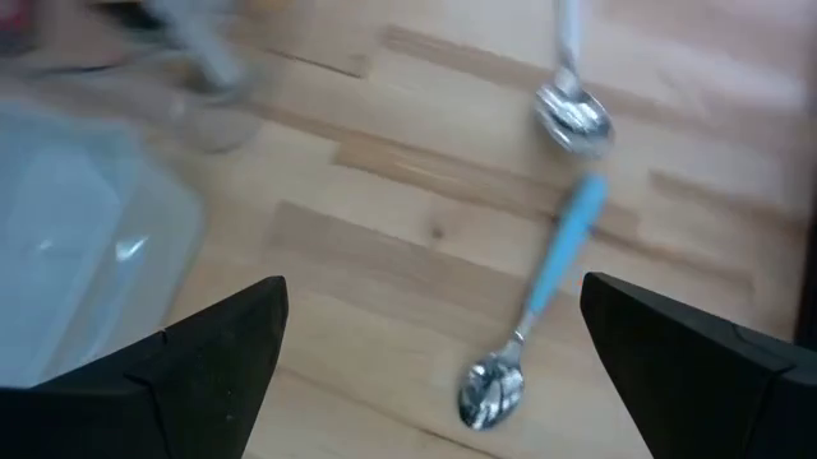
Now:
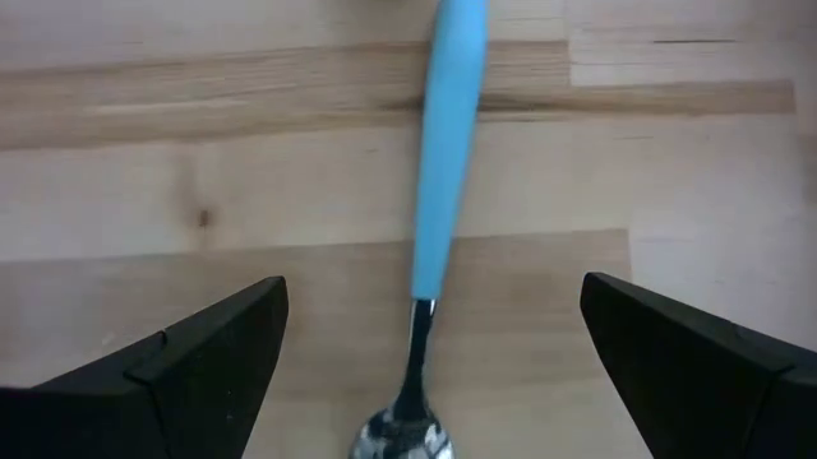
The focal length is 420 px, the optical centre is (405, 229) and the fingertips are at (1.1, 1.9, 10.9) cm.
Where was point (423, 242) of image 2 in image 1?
[539, 285]
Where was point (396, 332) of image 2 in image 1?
[509, 321]
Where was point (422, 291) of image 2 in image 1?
[534, 308]
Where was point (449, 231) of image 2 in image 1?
[556, 285]
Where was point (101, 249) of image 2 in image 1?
[383, 229]
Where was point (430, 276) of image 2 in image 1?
[539, 301]
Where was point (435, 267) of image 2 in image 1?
[542, 298]
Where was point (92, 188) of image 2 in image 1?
[389, 199]
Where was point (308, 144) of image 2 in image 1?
[497, 217]
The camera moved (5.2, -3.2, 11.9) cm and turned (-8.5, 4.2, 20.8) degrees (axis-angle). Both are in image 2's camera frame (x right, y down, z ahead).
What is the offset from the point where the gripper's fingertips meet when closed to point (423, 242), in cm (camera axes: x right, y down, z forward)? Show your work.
Match in image 1: (539, 285)
Lens distortion: small
With the camera's turn undone = (539, 285) rotated by (8.5, -4.2, -20.8) degrees = (506, 179)
Shift in x = 506 - 423 = 83 px
Pixels from centre = 506 - 405 = 101 px
Depth = (focal length * move right - pixels from centre * move ahead) / shift = (420 * 5.2 - 101 * 11.9) / 83 = (2184 - 1201.9) / 83 = 982.1 / 83 = 11.8 cm
Right of the camera = (x - centre x) * depth / focal length = (423 - 405) * 11.8 / 420 = 0.5 cm
Down from the camera = (y - centre y) * depth / focal length = (242 - 229) * 11.8 / 420 = 0.4 cm
Offset = (right, down, depth) - fingertips = (0.5, 0.4, 11.8) - (1.1, 1.9, 10.9) = (-0.6, -1.5, 0.9) cm
Between the fingers? maybe
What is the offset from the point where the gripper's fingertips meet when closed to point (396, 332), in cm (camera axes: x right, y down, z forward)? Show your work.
Match in image 1: (509, 321)
Lens distortion: small
With the camera's turn undone = (509, 321) rotated by (8.5, -4.2, -20.8) degrees = (490, 222)
Shift in y = 222 - 332 = -110 px
Pixels from centre = 222 - 229 = -7 px
Depth = (focal length * move down - pixels from centre * move ahead) / shift = (420 * (-3.2) - (-7) * 11.9) / (-110) = (-1344 - (-83.3)) / (-110) = -1260.7 / (-110) = 11.5 cm
Right of the camera = (x - centre x) * depth / focal length = (396 - 405) * 11.5 / 420 = -0.2 cm
Down from the camera = (y - centre y) * depth / focal length = (332 - 229) * 11.5 / 420 = 2.8 cm
Offset = (right, down, depth) - fingertips = (-0.2, 2.8, 11.5) - (1.1, 1.9, 10.9) = (-1.3, 0.9, 0.6) cm
Between the fingers? maybe
